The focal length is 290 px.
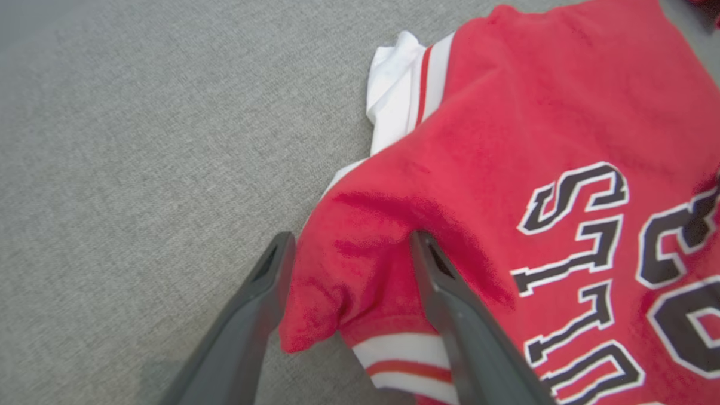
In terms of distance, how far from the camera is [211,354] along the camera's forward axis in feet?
0.199

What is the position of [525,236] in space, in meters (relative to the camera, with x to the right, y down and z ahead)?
(0.072, 0.015, 0.127)

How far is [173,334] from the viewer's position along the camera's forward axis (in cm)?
12.0

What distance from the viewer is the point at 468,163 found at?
0.372 ft

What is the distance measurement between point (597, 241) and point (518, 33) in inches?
4.21

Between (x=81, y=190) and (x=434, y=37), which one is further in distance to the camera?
(x=434, y=37)

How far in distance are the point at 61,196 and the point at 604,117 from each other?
0.866 ft

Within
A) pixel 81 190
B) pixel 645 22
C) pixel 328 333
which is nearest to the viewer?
pixel 328 333

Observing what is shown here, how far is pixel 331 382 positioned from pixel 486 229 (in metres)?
0.089

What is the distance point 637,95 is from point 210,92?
8.90 inches

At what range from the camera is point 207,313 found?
12.3 centimetres

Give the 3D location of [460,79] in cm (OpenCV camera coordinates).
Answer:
(4.3, -5.3, 12.6)

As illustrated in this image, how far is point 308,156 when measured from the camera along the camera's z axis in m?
0.149

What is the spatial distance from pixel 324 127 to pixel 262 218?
5.7 cm

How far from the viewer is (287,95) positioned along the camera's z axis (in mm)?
158

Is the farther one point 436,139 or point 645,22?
point 645,22

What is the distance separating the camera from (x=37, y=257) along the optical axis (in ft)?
0.400

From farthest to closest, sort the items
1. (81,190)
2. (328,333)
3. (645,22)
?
(645,22) > (81,190) > (328,333)

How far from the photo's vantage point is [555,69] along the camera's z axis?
0.140 m

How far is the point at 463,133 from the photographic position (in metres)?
0.113

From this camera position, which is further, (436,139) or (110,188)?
(110,188)

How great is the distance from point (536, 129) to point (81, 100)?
23.0 centimetres

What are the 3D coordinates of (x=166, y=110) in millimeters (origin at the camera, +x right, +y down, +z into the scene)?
(-100, -47, 149)
